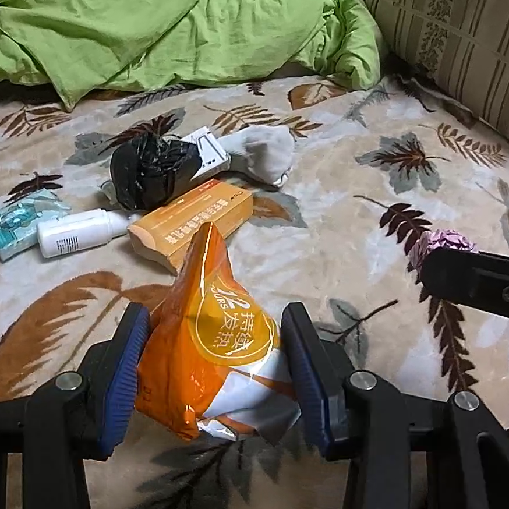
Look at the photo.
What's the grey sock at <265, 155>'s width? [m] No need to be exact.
0.06 metres

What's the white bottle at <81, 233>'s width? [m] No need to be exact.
0.03 metres

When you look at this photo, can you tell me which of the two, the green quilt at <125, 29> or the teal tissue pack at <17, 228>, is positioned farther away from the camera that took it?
The green quilt

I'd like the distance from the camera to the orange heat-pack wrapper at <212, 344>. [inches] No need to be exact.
4 inches

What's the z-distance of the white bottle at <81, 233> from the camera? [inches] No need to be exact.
11 inches

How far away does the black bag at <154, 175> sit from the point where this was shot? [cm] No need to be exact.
27 centimetres

